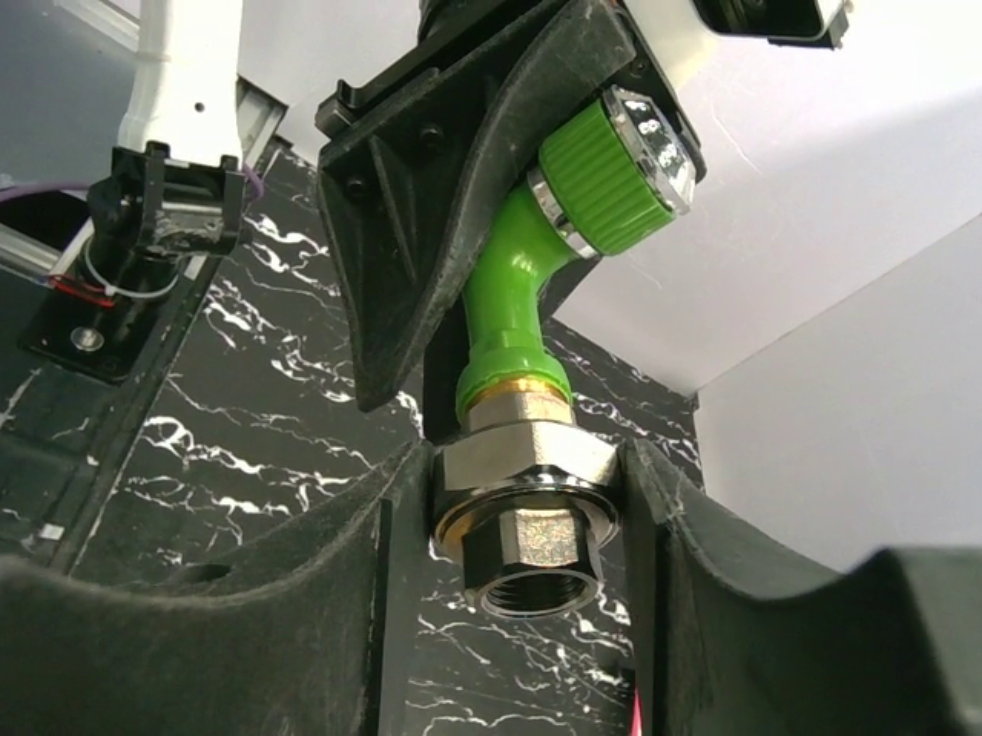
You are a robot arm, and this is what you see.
Question: Does the metal fitting at (527, 520) lie closer than 1 cm to the tips of the claw? (Y/N)
Answer: N

